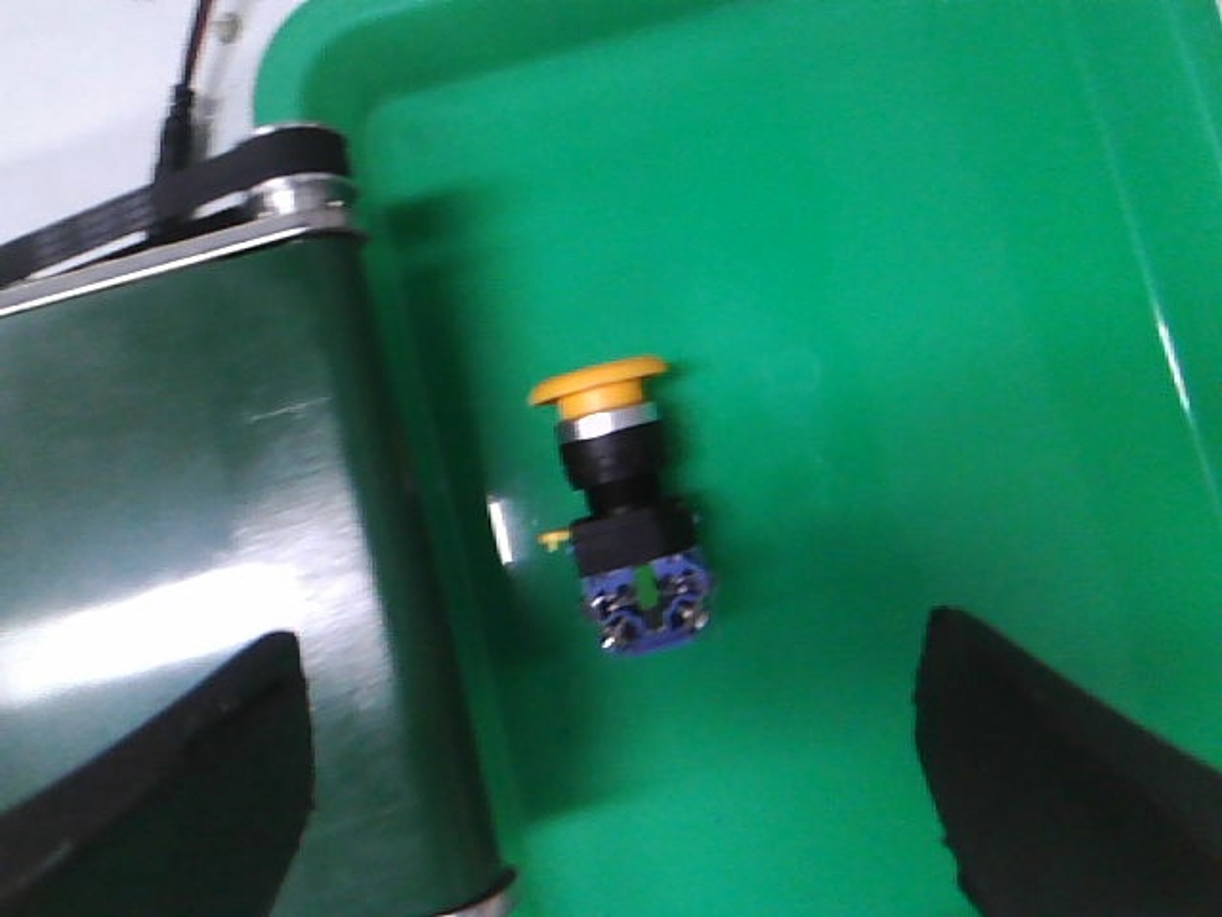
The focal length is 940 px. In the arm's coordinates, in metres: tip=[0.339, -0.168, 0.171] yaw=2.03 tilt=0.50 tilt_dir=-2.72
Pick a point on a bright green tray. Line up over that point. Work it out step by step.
Bright green tray: pixel (909, 230)
Where the gripper would land: (616, 631)
Gap right in the image ≈ 0.092 m
Gap up in the image ≈ 0.115 m
Image right, in the arm's axes = (cos(yaw), sin(yaw)) = (cos(2.03), sin(2.03)) = (-0.443, 0.896)
Image up, in the arm's axes = (-sin(yaw), cos(yaw)) = (-0.896, -0.443)
Move = gap right × image right + gap up × image up = 0.092 × (-0.443, 0.896) + 0.115 × (-0.896, -0.443) = (-0.144, 0.031) m
Goal = tip + move = (0.339, -0.168) + (-0.144, 0.031) = (0.195, -0.137) m
Distance to move = √((-0.144)² + 0.031²) = 0.147 m
Lined up before moving (within 0.02 m)? 0.147 ≥ 0.02, so no
